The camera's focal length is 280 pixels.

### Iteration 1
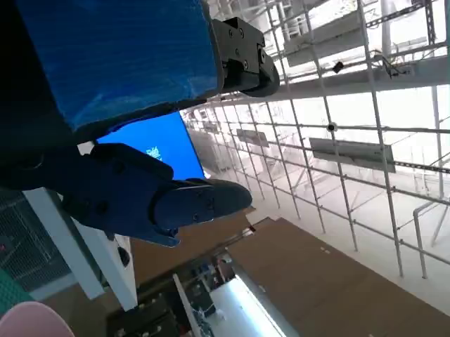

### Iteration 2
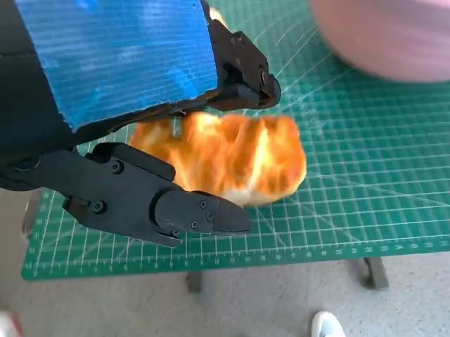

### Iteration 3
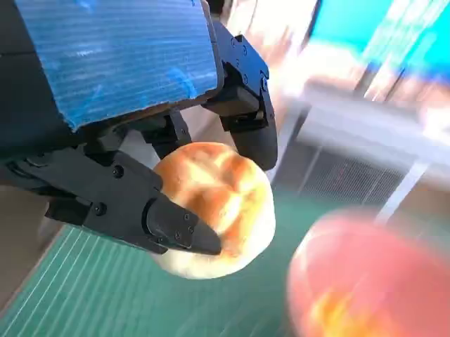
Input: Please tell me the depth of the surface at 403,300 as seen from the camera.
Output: About 279 millimeters.
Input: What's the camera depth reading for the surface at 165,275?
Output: 287 millimeters.
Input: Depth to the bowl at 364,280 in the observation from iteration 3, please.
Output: Approximately 294 millimeters.
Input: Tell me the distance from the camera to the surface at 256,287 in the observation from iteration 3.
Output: About 304 millimeters.
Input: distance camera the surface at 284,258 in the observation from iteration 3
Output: 351 millimeters from the camera.
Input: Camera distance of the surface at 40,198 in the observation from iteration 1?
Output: Depth: 869 millimeters.
